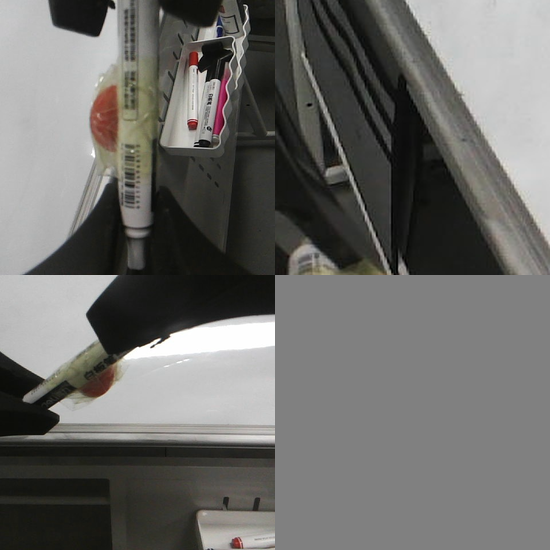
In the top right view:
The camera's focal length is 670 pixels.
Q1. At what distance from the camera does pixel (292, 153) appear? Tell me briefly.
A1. Pixel (292, 153) sits about 174 millimeters away.

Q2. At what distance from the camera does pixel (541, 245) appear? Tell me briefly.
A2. Pixel (541, 245) sits about 270 millimeters away.

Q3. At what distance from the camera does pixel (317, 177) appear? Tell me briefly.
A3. Pixel (317, 177) sits about 184 millimeters away.

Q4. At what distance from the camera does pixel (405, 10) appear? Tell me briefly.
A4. Pixel (405, 10) sits about 376 millimeters away.

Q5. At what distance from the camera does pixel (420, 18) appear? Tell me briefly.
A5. Pixel (420, 18) sits about 365 millimeters away.

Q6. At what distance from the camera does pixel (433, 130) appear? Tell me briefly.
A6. Pixel (433, 130) sits about 331 millimeters away.

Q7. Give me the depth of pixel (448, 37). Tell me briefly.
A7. Approximately 345 millimeters.

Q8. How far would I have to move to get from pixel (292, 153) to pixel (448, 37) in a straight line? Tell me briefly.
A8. It comes to 186 millimeters.

